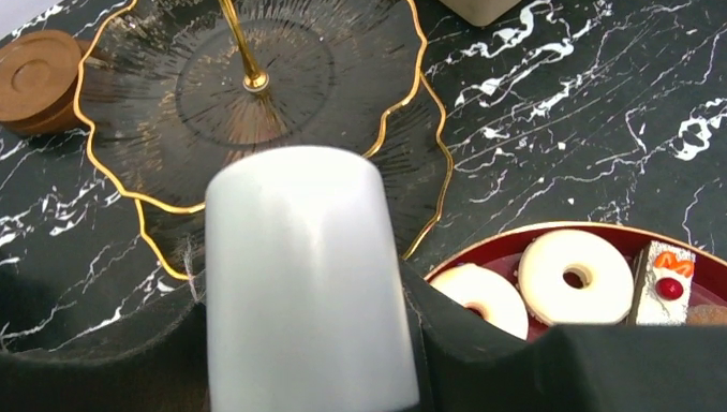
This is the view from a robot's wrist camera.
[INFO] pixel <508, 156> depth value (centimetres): 38
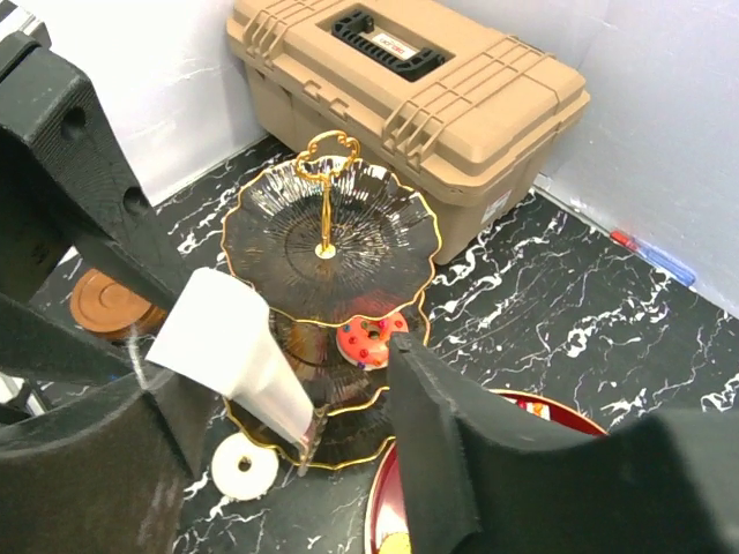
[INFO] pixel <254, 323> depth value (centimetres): 12
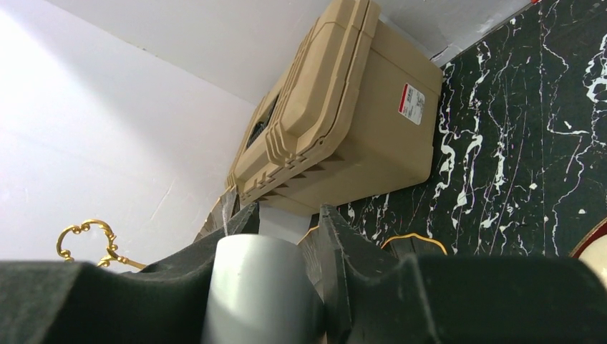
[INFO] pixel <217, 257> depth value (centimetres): 8
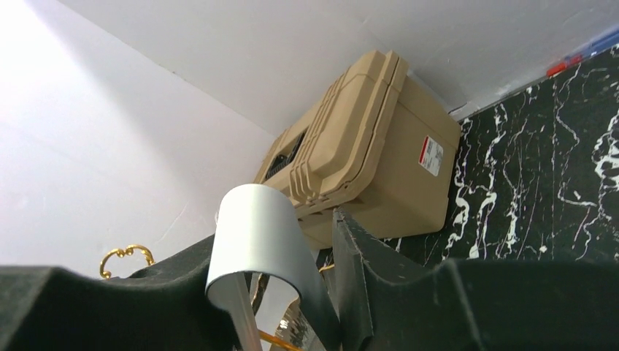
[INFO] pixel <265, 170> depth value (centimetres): 67
